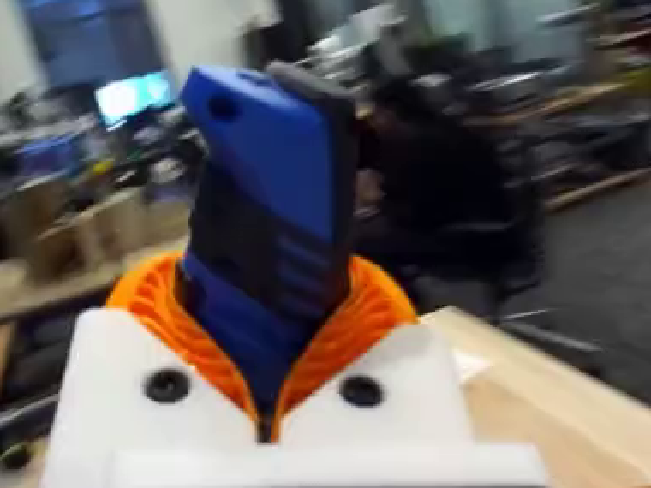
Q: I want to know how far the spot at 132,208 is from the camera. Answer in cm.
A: around 221.0 centimeters
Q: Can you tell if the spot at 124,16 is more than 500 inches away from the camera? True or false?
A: false
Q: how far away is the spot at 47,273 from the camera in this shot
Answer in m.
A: around 2.172 meters
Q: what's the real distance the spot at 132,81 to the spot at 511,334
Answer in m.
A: around 4.802 meters
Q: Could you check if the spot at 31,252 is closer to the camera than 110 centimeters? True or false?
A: false
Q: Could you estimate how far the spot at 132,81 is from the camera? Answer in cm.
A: around 606.0 centimeters
